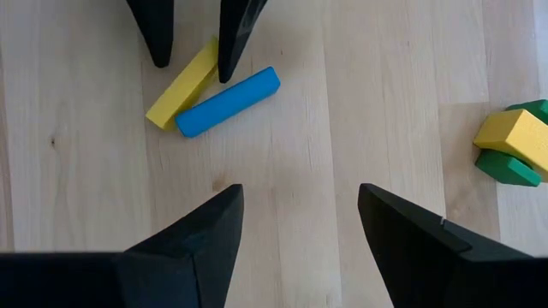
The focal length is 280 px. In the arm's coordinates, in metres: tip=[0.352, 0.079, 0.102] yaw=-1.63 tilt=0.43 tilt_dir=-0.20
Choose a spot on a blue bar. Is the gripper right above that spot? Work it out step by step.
Blue bar: pixel (246, 93)
Spot straight below the gripper: (277, 188)
Error right in the picture ≈ -0.024 m
Error up in the picture ≈ 0.066 m
Picture right, in the arm's axes = (cos(yaw), sin(yaw)) = (cos(-1.63), sin(-1.63)) = (-0.059, -0.998)
Picture up, in the arm's axes = (-sin(yaw), cos(yaw)) = (0.998, -0.059)
Move = error right × picture right + error up × picture up = -0.024 × (-0.059, -0.998) + 0.066 × (0.998, -0.059) = (0.067, 0.020) m
Goal = tip + move = (0.352, 0.079) + (0.067, 0.020) = (0.419, 0.099) m
Length of the move = √(0.067² + 0.020²) = 0.070 m
Lined up (within 0.02 m)? 0.070 ≥ 0.02, so no
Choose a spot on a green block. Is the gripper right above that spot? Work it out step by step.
Green block: pixel (505, 168)
Spot straight below the gripper: (277, 188)
Error right in the picture ≈ 0.171 m
Error up in the picture ≈ 0.014 m
Picture right, in the arm's axes = (cos(yaw), sin(yaw)) = (cos(-1.63), sin(-1.63)) = (-0.059, -0.998)
Picture up, in the arm's axes = (-sin(yaw), cos(yaw)) = (0.998, -0.059)
Move = error right × picture right + error up × picture up = 0.171 × (-0.059, -0.998) + 0.014 × (0.998, -0.059) = (0.004, -0.171) m
Goal = tip + move = (0.352, 0.079) + (0.004, -0.171) = (0.356, -0.092) m
Length of the move = √(0.004² + (-0.171)²) = 0.171 m
Lined up (within 0.02 m)? 0.171 ≥ 0.02, so no
